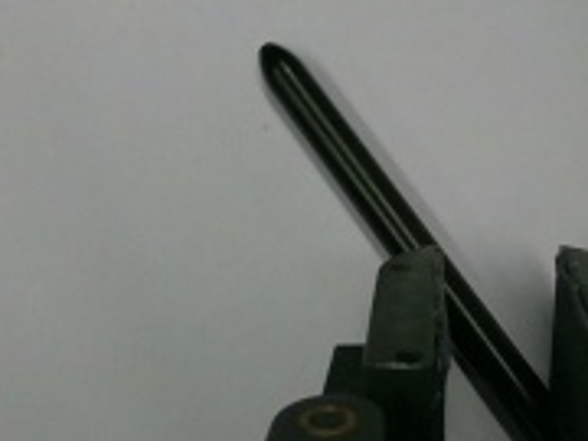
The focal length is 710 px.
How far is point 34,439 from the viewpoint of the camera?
118mm

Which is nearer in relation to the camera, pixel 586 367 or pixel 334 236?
pixel 586 367

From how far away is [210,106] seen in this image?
0.435 feet

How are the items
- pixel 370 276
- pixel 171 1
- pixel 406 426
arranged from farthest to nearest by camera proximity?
pixel 171 1 → pixel 370 276 → pixel 406 426

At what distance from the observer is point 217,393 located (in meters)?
0.115

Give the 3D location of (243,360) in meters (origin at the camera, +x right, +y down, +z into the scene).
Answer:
(-0.008, 0.022, 0.115)

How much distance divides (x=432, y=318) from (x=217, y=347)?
5.1 centimetres

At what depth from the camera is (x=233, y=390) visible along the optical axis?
0.375 ft

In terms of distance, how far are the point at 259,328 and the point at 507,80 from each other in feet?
0.199

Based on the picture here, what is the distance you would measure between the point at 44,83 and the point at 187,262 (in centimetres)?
4.5

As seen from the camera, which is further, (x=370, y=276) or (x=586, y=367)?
(x=370, y=276)

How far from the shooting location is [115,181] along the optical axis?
0.131 metres

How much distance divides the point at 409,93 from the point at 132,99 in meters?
0.050

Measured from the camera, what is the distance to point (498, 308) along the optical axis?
0.108m

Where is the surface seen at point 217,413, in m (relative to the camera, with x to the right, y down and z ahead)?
(-0.011, 0.030, 0.114)

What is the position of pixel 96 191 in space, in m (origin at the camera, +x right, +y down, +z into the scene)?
(-0.033, -0.005, 0.131)

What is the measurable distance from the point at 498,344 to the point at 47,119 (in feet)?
0.295

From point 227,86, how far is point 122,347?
49 millimetres

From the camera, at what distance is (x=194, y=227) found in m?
0.125

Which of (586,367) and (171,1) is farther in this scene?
(171,1)

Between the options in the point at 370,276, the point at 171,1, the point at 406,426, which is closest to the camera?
the point at 406,426

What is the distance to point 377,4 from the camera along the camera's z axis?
13.3 cm

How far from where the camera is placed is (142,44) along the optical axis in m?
0.140
